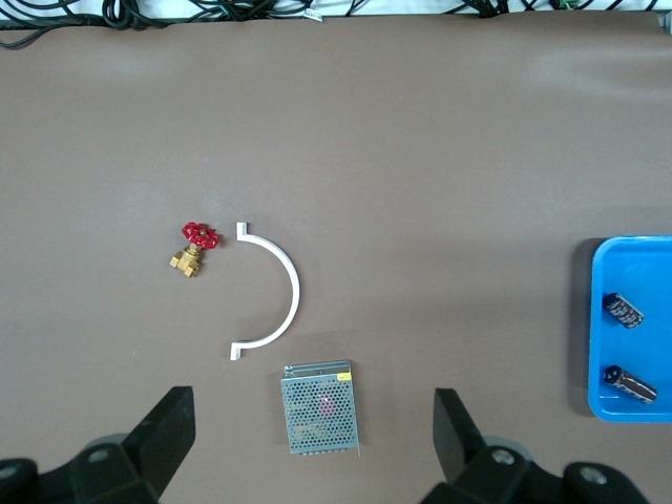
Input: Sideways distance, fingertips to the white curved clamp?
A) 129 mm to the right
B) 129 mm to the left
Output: B
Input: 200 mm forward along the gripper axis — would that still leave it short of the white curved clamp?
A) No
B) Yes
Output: B
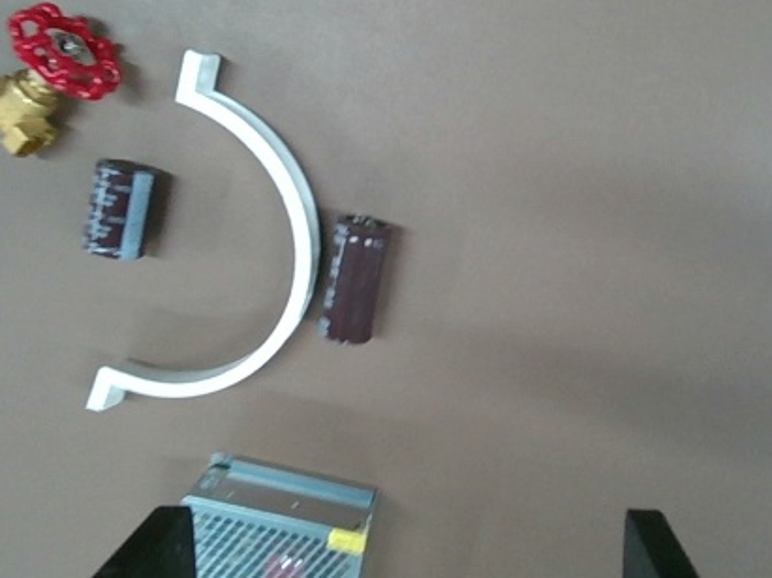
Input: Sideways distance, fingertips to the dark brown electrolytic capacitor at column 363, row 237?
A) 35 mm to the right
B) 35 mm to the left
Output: B
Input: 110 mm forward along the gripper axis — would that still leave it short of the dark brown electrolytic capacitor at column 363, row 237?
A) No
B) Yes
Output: B
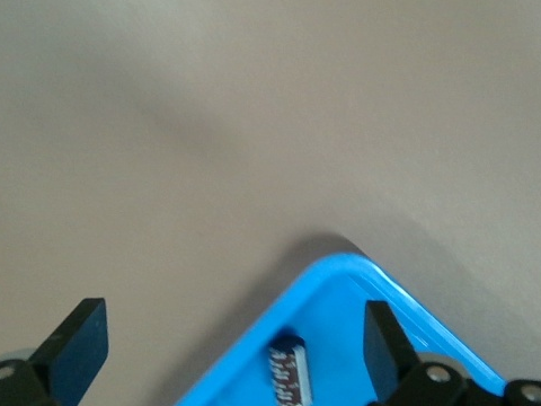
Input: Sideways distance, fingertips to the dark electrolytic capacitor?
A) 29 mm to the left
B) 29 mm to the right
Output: B
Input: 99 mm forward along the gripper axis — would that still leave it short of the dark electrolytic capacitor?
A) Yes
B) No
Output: A
